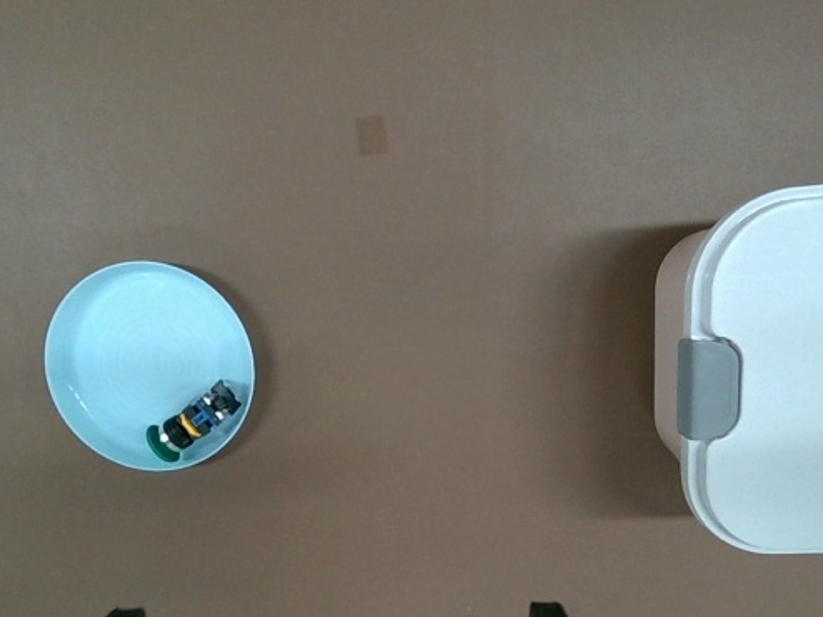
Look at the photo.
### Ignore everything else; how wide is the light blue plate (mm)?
185 millimetres

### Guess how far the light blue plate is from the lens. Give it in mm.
567 millimetres

